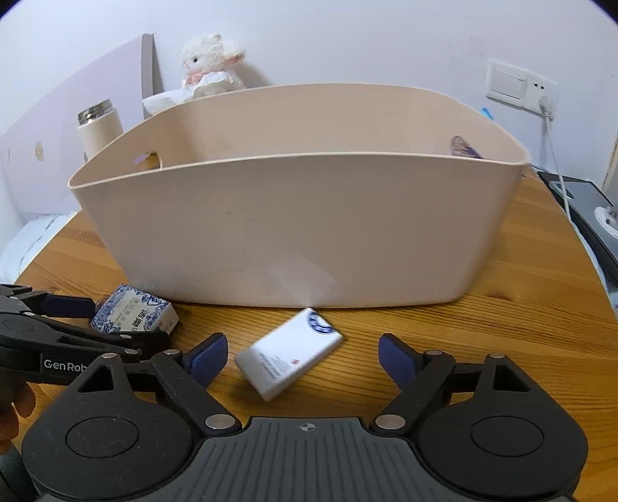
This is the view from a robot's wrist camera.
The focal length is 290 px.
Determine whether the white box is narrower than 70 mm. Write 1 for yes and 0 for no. 1
